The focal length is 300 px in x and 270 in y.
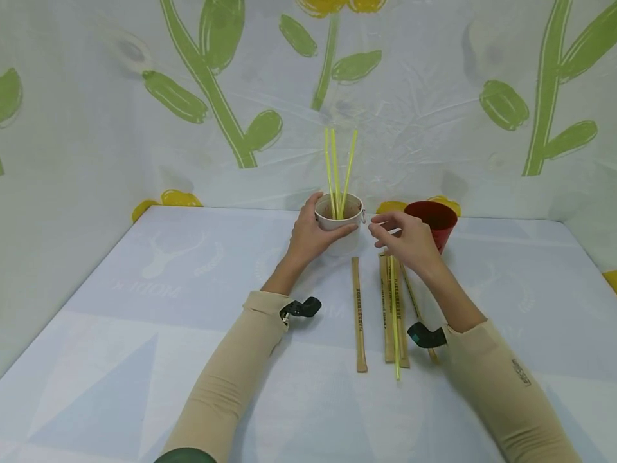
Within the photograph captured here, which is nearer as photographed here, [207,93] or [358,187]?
[207,93]

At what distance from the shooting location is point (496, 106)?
52.1cm

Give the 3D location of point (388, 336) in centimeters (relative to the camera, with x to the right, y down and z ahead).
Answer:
(12.9, 18.8, 47.5)

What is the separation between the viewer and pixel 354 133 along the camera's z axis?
55.7 cm

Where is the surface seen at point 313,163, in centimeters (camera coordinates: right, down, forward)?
(1.1, -16.2, 65.1)

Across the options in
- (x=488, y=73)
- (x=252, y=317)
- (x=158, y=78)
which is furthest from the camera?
(x=158, y=78)

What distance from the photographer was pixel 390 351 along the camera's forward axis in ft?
1.499

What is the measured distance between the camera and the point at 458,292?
1.247ft

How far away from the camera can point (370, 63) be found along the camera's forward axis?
0.508m

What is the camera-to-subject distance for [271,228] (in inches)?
27.36

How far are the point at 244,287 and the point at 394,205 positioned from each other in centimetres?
38.3

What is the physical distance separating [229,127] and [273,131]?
86mm

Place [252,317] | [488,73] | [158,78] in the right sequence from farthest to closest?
1. [158,78]
2. [488,73]
3. [252,317]

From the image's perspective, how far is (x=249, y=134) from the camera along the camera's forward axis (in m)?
0.623

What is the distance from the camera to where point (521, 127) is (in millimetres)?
539

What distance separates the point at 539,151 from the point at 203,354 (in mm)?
753

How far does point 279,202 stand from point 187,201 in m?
0.221

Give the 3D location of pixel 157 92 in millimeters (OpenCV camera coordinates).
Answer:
(-275, -284, 595)

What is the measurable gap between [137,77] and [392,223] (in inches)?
21.11

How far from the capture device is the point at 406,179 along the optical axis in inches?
25.51

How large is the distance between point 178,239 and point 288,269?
0.315 meters

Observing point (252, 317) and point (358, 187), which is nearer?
point (252, 317)

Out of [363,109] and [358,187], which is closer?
[363,109]
